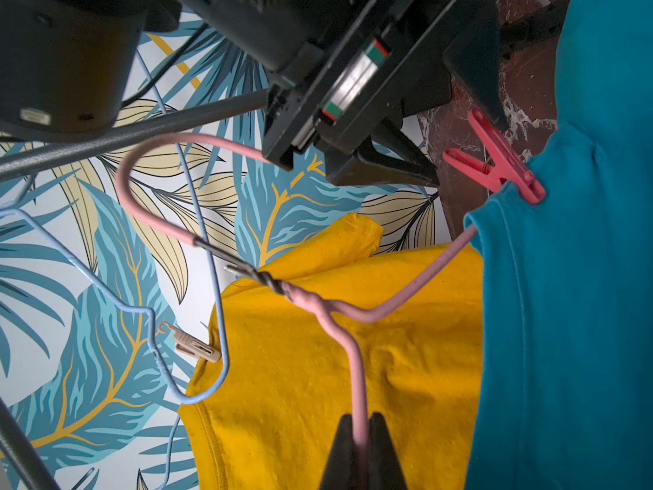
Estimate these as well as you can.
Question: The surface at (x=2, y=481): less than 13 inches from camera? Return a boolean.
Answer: False

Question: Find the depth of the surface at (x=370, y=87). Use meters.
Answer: The camera is 0.109 meters from the surface at (x=370, y=87).

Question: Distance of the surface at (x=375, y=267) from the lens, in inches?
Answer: It's roughly 16.8 inches from the lens.

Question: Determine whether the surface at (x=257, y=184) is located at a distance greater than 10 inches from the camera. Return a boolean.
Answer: True

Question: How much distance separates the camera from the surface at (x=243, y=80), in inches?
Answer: The depth is 25.4 inches.

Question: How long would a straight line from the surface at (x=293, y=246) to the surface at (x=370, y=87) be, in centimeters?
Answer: Estimated: 55.9 centimeters.

